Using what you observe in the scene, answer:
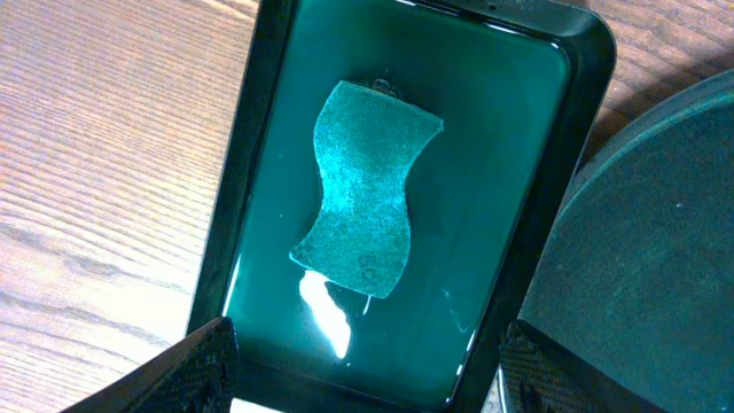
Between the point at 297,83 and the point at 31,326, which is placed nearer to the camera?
the point at 297,83

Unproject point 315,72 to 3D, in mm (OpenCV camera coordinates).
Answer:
(-35, -86, 238)

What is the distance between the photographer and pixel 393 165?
0.723ft

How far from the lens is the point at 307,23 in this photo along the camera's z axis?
0.767 ft

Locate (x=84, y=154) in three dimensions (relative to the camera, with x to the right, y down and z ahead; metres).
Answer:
(-0.199, -0.037, 0.256)

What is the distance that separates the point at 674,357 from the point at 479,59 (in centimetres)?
24.1

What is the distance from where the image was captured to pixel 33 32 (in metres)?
0.246

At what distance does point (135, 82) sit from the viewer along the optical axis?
24.7cm

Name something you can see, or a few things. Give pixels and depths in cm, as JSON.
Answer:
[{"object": "teal sponge", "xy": [365, 191], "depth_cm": 22.4}, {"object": "rectangular dark-green tray", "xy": [539, 230], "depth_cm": 22.2}]

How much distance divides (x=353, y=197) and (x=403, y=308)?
0.289 ft

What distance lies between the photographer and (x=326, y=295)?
260mm

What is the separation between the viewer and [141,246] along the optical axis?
26.4cm

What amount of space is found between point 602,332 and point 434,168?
161 millimetres

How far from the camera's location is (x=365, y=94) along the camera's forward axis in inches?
8.44

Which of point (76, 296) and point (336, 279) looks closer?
point (336, 279)

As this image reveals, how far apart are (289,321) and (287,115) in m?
0.143

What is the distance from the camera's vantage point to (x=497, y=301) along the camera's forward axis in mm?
248
